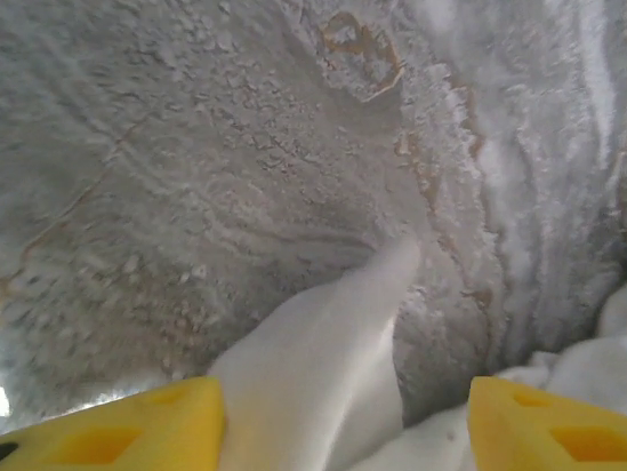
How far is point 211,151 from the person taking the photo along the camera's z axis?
0.092 m

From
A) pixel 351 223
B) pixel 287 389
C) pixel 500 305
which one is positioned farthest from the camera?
pixel 500 305

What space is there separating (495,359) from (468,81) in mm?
97

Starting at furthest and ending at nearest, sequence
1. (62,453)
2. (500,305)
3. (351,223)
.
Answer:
1. (500,305)
2. (351,223)
3. (62,453)

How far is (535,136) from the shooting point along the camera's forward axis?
0.430ft

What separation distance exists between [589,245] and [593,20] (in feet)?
0.258

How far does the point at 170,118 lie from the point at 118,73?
0.45 inches

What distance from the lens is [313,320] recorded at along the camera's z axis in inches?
3.99

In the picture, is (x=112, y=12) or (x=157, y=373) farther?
(x=157, y=373)

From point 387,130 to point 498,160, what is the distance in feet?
0.134

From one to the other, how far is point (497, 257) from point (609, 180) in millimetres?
57

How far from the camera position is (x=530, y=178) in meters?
0.136

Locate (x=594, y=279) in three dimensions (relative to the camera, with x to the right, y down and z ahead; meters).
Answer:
(0.111, 0.017, 0.170)

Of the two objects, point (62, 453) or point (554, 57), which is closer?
point (62, 453)

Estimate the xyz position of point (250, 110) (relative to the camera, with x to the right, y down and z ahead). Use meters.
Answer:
(-0.013, -0.026, 0.092)

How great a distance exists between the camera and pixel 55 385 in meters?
0.092

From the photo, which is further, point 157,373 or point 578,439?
point 157,373

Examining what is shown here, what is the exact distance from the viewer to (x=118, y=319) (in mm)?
94

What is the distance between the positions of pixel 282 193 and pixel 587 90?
10.6 cm

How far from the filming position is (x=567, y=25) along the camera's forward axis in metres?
0.123

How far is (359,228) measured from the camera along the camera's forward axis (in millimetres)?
113

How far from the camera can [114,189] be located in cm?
8.6

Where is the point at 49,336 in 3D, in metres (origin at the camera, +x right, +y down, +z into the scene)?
(-0.051, 0.020, 0.089)
